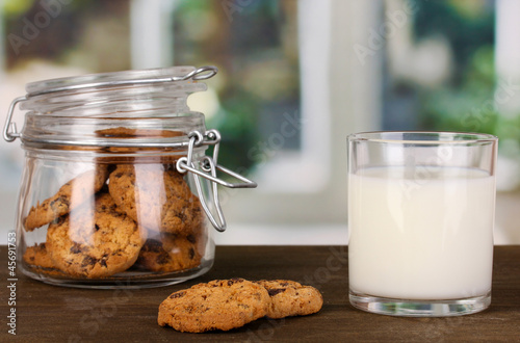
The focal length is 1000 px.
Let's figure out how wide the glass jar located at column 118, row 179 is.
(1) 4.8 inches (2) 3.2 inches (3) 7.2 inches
(1)
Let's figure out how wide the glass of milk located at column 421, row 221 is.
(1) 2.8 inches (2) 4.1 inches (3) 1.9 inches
(1)
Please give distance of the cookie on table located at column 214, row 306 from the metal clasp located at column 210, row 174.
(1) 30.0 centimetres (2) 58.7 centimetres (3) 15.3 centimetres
(3)
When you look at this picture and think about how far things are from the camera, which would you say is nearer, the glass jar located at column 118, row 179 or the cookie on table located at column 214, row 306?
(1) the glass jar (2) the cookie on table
(2)
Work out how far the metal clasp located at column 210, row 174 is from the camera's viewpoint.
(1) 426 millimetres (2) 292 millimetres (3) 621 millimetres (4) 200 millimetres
(3)
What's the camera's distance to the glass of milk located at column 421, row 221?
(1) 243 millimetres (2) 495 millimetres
(2)
